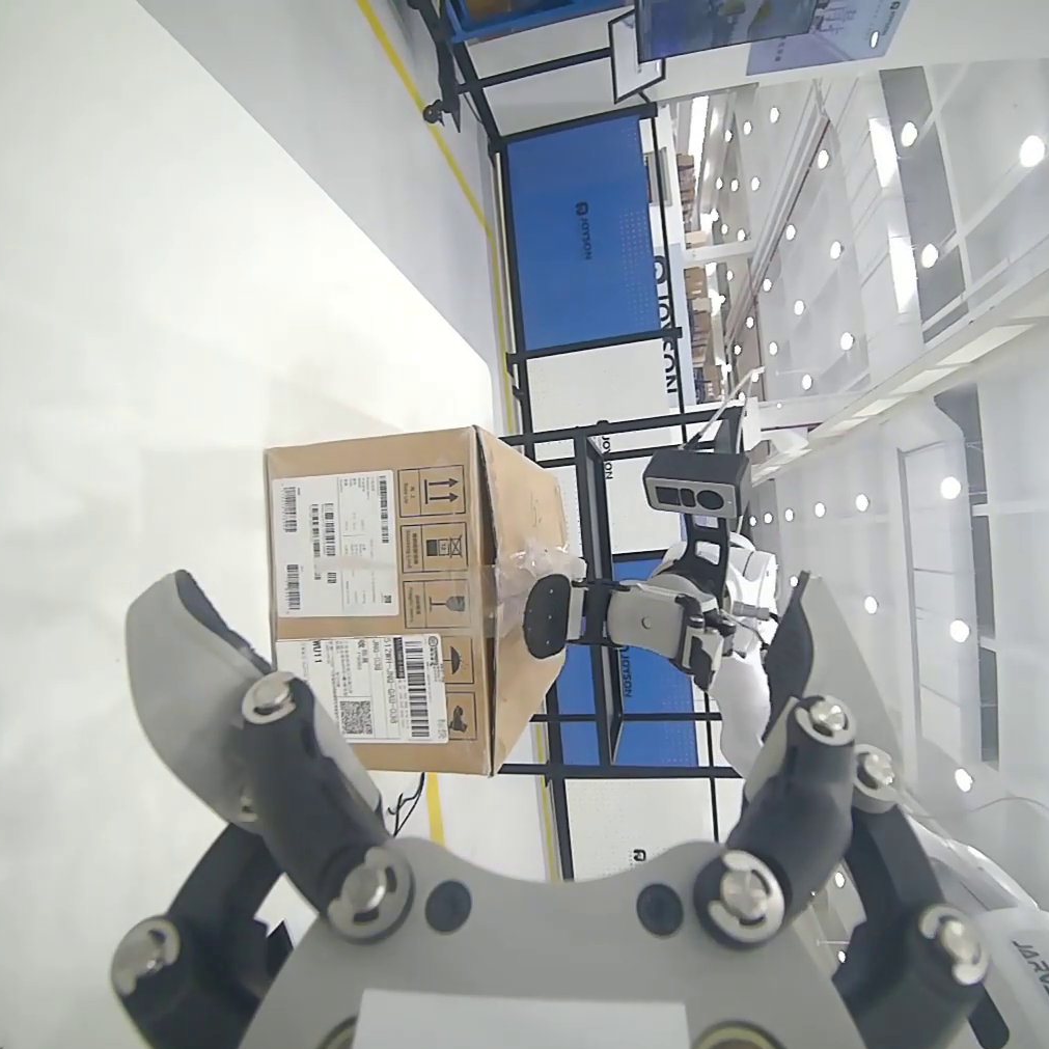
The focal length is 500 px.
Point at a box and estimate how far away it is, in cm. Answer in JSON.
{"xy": [394, 537], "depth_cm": 34.0}
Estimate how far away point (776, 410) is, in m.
4.712
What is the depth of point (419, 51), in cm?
223.8
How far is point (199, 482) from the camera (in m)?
0.302
